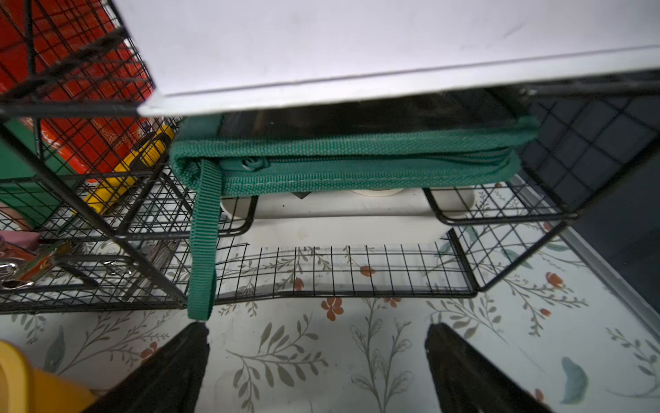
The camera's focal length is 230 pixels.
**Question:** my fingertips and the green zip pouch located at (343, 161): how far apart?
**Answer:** About 75 millimeters straight-line.

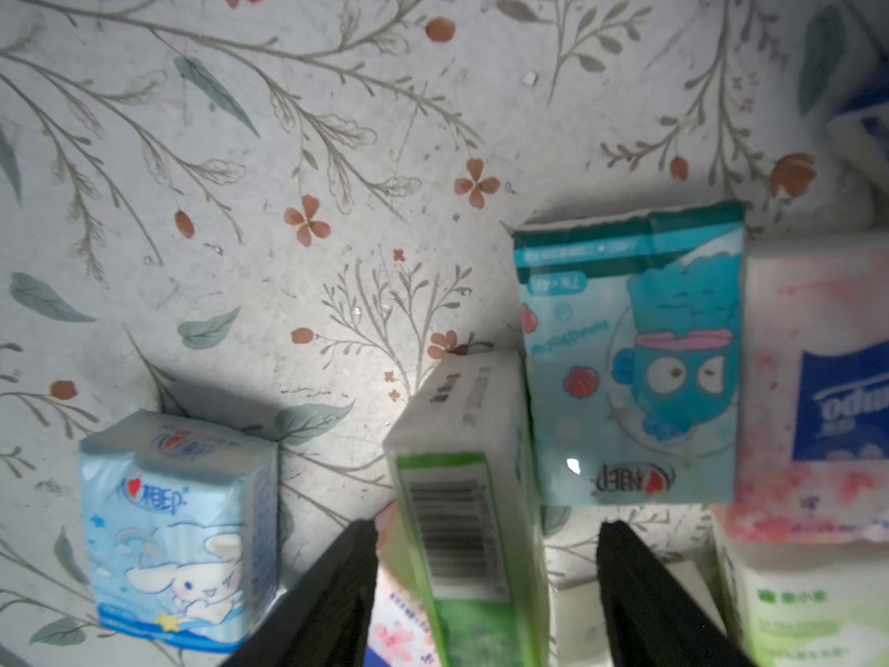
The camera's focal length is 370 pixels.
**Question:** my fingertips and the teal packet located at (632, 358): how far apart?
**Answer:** About 55 millimeters straight-line.

